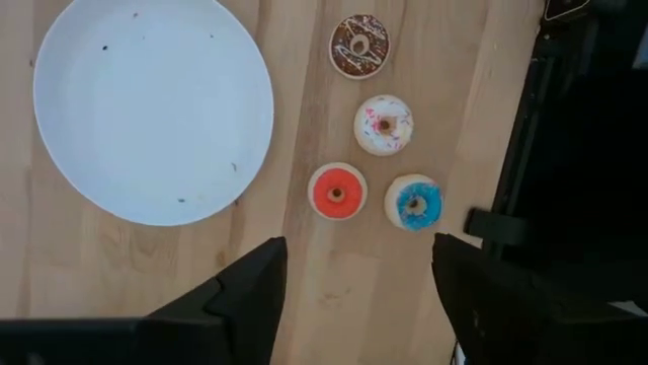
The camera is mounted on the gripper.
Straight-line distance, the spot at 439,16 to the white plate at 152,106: 25.3 cm.
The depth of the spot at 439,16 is 26.7 cm.
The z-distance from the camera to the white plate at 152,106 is 27.9 cm.
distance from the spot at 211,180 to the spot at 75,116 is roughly 12.5 cm
